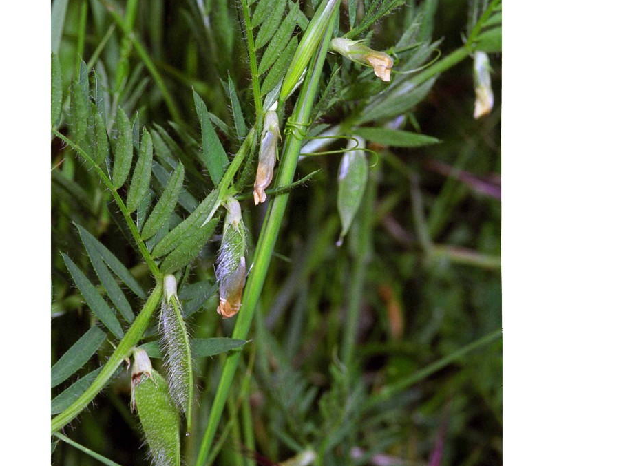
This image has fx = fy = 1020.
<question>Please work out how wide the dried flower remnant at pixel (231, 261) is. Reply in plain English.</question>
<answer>The breadth of the dried flower remnant at pixel (231, 261) is about 0.2 inches.</answer>
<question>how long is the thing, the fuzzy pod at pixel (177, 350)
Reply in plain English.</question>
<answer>The longest measurement of the fuzzy pod at pixel (177, 350) is around 1.3 inches.</answer>
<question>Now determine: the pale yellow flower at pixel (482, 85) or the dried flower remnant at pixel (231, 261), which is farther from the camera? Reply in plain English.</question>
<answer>Of the pale yellow flower at pixel (482, 85) and the dried flower remnant at pixel (231, 261), the more remote from the camera is the pale yellow flower.</answer>
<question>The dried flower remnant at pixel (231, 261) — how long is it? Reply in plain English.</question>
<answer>The length of the dried flower remnant at pixel (231, 261) is about 1.0 inches.</answer>
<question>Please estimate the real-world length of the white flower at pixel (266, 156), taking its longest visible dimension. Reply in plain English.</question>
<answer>Taking its longest dimension, the white flower at pixel (266, 156) measures about 0.8 inches.</answer>
